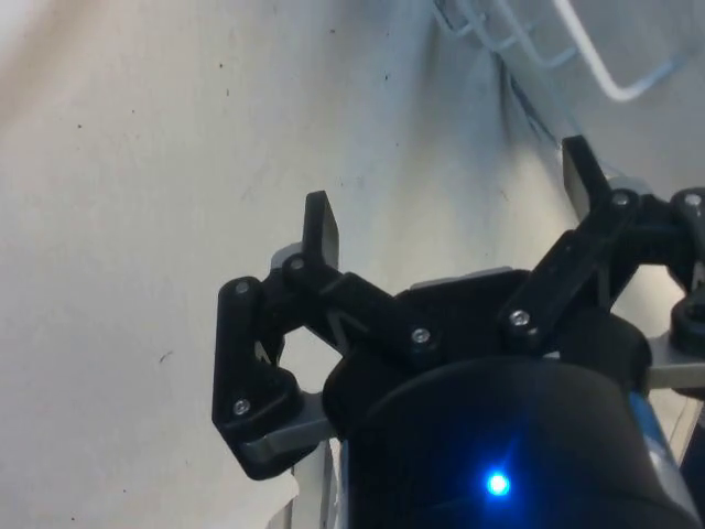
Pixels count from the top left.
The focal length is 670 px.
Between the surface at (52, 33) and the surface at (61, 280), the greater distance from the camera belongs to the surface at (61, 280).
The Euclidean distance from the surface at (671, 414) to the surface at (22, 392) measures 66.9 cm.
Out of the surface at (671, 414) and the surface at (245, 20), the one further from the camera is the surface at (671, 414).
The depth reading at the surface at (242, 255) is 59.2 cm.
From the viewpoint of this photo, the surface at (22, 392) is 62.4 cm away.
